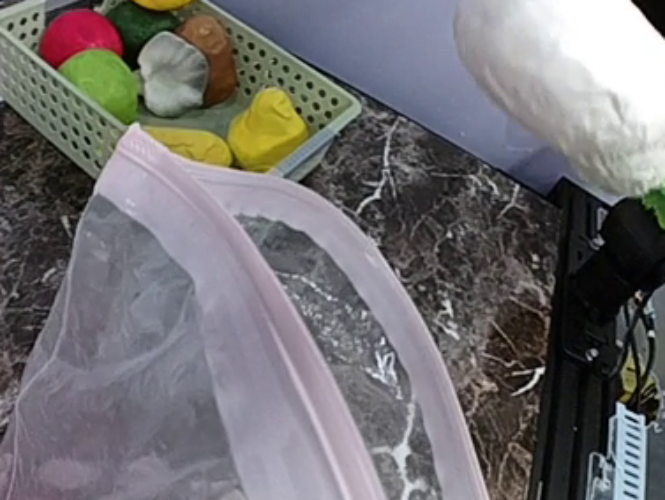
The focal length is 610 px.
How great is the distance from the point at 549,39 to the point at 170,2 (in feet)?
1.650

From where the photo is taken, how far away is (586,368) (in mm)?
548

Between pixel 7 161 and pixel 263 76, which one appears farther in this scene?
pixel 263 76

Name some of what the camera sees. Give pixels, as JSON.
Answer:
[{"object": "pink-white zipper strip", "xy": [404, 324]}]

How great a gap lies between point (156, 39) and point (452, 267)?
0.358 m

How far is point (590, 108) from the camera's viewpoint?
0.434 feet

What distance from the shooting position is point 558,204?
2.447ft

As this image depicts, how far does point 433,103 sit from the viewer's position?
2.564 feet

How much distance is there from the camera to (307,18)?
76.8cm

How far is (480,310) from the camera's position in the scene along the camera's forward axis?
0.555 m

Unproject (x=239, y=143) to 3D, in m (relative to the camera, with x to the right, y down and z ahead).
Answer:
(-0.083, -0.092, 0.525)

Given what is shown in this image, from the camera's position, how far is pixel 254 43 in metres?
0.569

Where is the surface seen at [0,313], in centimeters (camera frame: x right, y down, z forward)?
(-23.3, 4.5, 38.1)

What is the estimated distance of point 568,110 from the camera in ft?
0.436

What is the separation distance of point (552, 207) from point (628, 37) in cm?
62.7

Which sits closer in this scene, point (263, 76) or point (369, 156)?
point (263, 76)

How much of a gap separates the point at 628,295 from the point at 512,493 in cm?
25.5

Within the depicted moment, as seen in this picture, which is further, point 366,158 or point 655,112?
point 366,158
